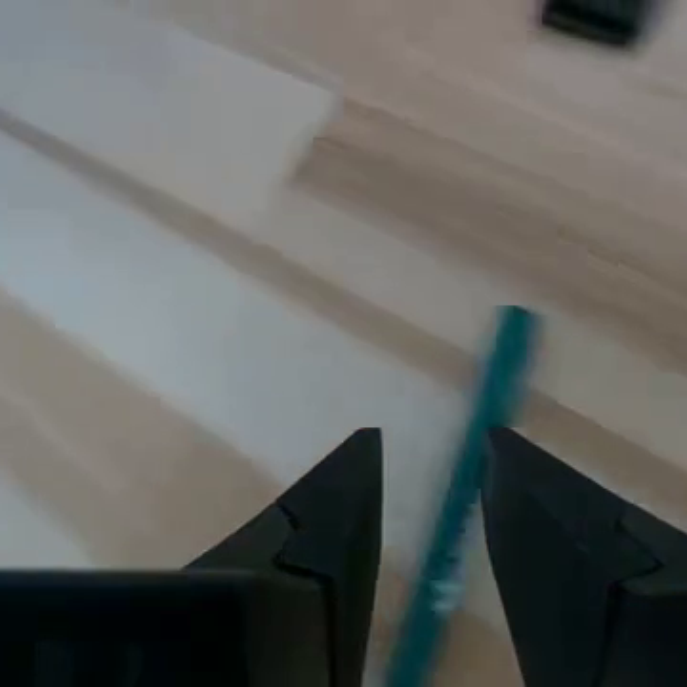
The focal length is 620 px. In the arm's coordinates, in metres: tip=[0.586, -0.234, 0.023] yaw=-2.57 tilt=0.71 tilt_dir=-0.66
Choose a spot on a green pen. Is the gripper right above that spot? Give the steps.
Green pen: pixel (499, 373)
Going straight down, the gripper lands at: (449, 467)
Error right in the image ≈ 0.011 m
Error up in the image ≈ 0.018 m
Image right, in the arm's axes = (cos(yaw), sin(yaw)) = (cos(-2.57), sin(-2.57)) = (-0.841, -0.541)
Image up, in the arm's axes = (-sin(yaw), cos(yaw)) = (0.541, -0.841)
Move = error right × image right + error up × image up = 0.011 × (-0.841, -0.541) + 0.018 × (0.541, -0.841) = (0.000, -0.021) m
Target = tip + move = (0.586, -0.234) + (0.000, -0.021) = (0.586, -0.255) m
Distance to move = √(0.000² + (-0.021)²) = 0.021 m
Lined up (within 0.02 m)? 0.021 ≥ 0.02, so no
